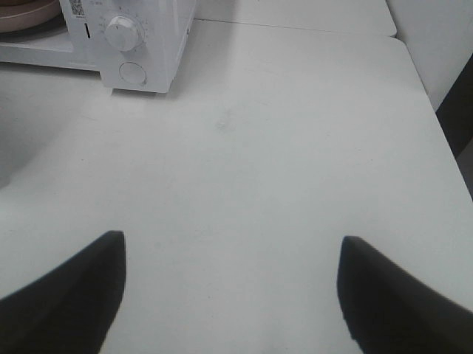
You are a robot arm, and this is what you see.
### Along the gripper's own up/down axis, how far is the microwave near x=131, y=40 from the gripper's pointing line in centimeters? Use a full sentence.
To bring the jaws onto the microwave vertically in the wrist view, the gripper should travel 5.1 cm up.

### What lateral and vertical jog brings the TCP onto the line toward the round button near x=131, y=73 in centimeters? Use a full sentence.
Getting the TCP in line with the round button near x=131, y=73 takes 13.3 cm left and 0.8 cm up.

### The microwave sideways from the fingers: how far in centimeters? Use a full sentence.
Lining my fingers up with the microwave takes a sideways move of 11.8 cm left.

